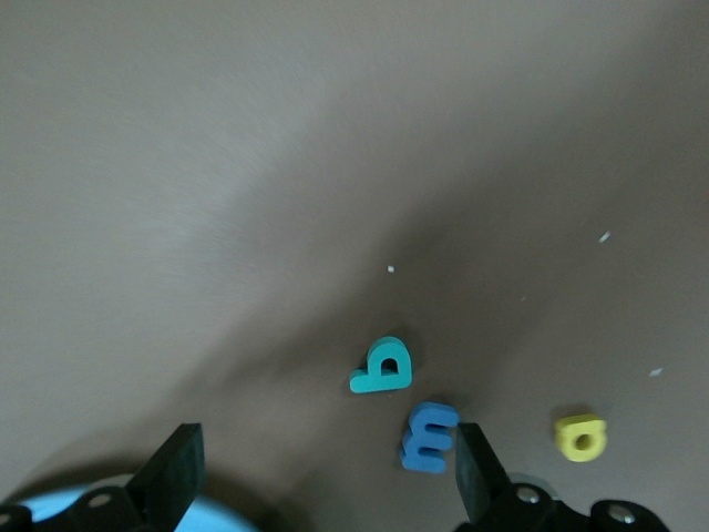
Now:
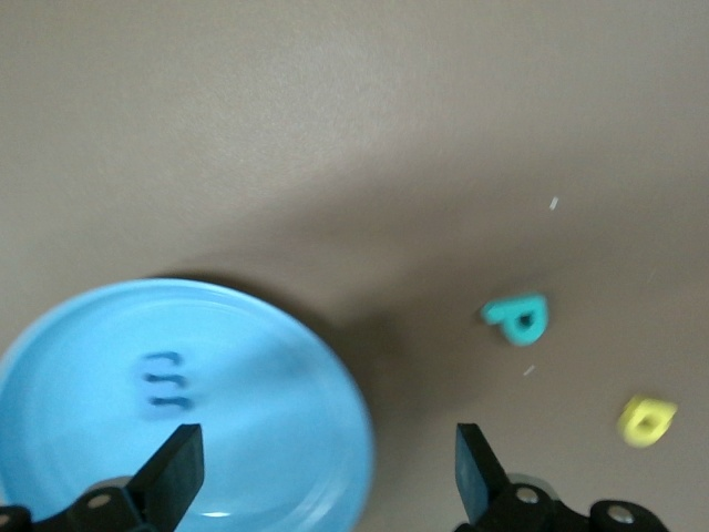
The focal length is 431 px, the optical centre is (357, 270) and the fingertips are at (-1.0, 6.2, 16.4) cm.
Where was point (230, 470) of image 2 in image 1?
out of view
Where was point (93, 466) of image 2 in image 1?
out of view
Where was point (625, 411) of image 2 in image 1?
[557, 433]
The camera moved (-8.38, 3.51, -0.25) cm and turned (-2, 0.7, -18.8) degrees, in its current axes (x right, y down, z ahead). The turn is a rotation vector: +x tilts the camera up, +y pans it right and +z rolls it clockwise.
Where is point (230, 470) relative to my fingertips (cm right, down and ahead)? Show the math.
In image 1: out of view, so can't triangulate
Estimated depth ≈ 24.8 cm
Right of the camera = (x − centre x) × depth ÷ focal length = (230 − 357) × 24.8 ÷ 431 = -7.3 cm
Down from the camera = (y − centre y) × depth ÷ focal length = (470 − 270) × 24.8 ÷ 431 = 11.5 cm
Offset = (right, down, depth) − fingertips = (-7.3, 11.5, 24.8) − (-1.0, 6.2, 16.4) = (-6.3, 5.3, 8.4) cm
If I closed now, would that point be between the fingertips? no
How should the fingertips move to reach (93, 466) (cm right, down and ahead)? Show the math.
In image 1: out of view, so can't triangulate
Estimated depth ≈ 24.1 cm
Right of the camera ≈ -15.0 cm
Down from the camera ≈ 11.1 cm
Offset = (right, down, depth) − fingertips = (-15.0, 11.1, 24.1) − (-1.0, 6.2, 16.4) = (-14.0, 4.9, 7.7) cm
If I closed now, would that point be between the fingertips? no
